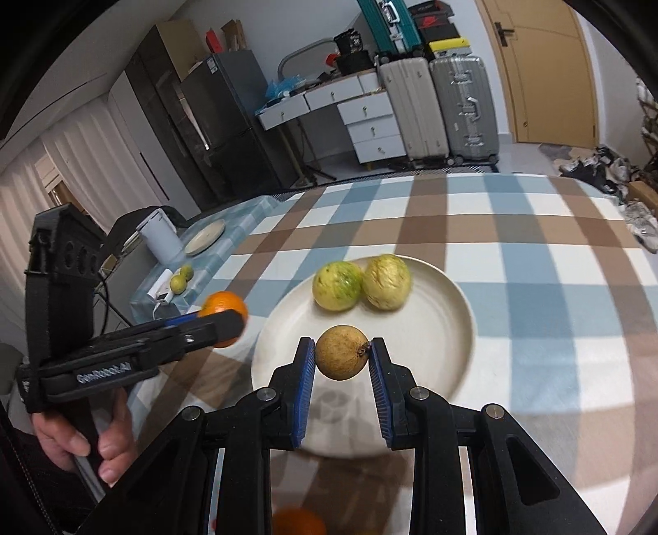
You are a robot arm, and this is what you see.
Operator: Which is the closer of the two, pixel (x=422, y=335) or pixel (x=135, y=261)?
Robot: Pixel (x=422, y=335).
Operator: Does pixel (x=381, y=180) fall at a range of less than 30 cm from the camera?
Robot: Nope.
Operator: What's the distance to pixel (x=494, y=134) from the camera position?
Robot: ~116.1 cm.
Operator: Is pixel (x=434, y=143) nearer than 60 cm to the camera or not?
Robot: Nope.
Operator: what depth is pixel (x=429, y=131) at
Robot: ~133.2 cm.
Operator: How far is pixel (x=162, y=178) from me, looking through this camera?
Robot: ~237.1 cm.
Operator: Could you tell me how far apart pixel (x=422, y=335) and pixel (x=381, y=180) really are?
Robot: ~37.0 cm.
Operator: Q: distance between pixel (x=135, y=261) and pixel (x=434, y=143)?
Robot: ~188.2 cm.
